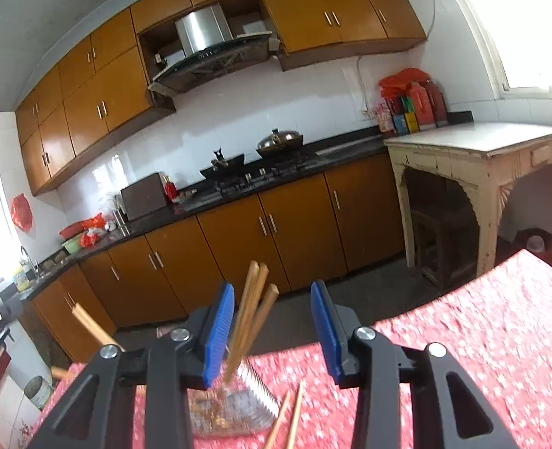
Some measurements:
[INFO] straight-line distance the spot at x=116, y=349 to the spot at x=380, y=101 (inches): 83
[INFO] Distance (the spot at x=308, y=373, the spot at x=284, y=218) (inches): 42
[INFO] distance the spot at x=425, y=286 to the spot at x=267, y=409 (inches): 50
